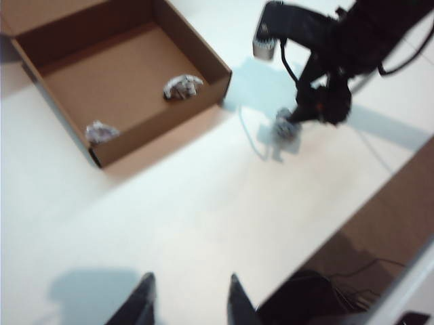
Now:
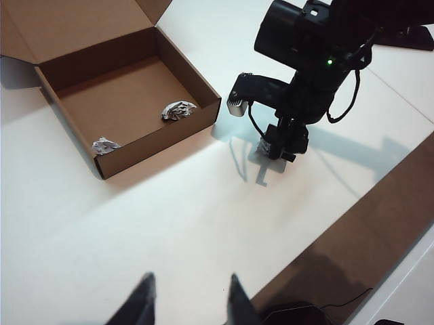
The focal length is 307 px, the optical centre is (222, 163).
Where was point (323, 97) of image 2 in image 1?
moved
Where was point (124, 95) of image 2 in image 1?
[118, 68]
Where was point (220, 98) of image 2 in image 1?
[230, 73]
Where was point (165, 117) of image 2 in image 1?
[168, 96]
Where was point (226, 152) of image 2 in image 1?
[238, 130]
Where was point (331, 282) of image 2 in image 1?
[339, 253]
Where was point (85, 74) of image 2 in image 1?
[72, 45]
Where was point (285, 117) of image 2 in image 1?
moved
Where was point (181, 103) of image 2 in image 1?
[185, 79]
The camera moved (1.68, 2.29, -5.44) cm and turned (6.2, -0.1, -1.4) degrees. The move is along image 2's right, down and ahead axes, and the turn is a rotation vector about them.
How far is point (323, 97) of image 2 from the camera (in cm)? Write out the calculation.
Same point in image 1: it moved, so can't triangulate
Estimated depth ≈ 38.2 cm
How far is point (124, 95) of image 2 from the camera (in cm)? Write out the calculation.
Same point in image 1: (118, 68)
Lens distortion: small
Without the rotation = (118, 68) rotated by (-6.2, 0.1, 1.4) degrees = (123, 101)
Parallax in y = 101 - 95 = 6 px, too small to triangulate
Estimated depth ≈ 52.2 cm
